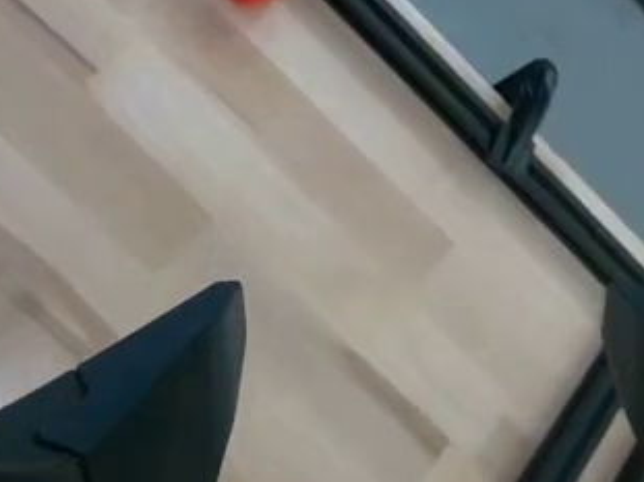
Question: Find the distance between the spot at (545, 296) and the spot at (284, 303). (Unit: centimetres) Format: JSON
Answer: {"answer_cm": 16.4}

Question: How far away from the viewer does the spot at (572, 127) sit in centimetres? Format: JSON
Answer: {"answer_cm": 145.0}

Question: Which one is closer up, the spot at (527, 15) or the spot at (295, 402)? Format: JSON
Answer: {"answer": "spot at (295, 402)"}

Question: Camera distance of the spot at (284, 303) in centimetres? Format: JSON
Answer: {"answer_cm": 37.0}

